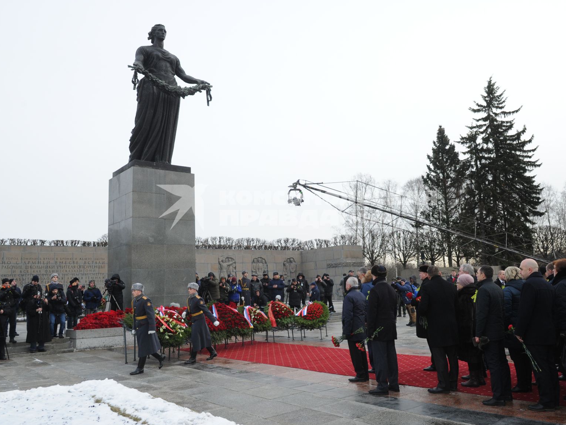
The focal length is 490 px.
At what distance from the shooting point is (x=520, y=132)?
3732cm

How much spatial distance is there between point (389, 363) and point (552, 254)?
126ft

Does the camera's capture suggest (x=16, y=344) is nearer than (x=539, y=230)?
Yes

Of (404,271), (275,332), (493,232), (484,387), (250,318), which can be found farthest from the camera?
(404,271)

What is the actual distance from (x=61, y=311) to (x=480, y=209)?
2997 cm

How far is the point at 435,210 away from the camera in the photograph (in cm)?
4210

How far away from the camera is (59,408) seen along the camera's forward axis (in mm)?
6684

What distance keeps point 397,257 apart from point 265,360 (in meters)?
40.1

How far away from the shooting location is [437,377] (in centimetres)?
778

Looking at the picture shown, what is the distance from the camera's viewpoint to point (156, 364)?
1095 centimetres

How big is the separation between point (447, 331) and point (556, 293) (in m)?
1.63

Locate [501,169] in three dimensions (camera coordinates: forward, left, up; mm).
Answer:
(35933, -16347, 3222)

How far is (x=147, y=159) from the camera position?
51.8 feet

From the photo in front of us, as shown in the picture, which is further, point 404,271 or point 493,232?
point 404,271

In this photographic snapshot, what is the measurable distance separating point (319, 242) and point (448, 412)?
137ft

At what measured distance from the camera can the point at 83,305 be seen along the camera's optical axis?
22246 mm

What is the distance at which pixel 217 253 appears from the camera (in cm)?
3513

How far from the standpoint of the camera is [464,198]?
38.7 meters

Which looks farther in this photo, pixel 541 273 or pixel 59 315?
pixel 59 315

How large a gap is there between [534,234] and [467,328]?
41.9m

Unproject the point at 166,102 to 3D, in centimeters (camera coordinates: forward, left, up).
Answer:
(1616, 386, 363)

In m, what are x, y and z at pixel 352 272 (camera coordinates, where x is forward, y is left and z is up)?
(13.63, -1.95, -1.69)

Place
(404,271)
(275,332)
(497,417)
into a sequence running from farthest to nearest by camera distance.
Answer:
(404,271), (275,332), (497,417)
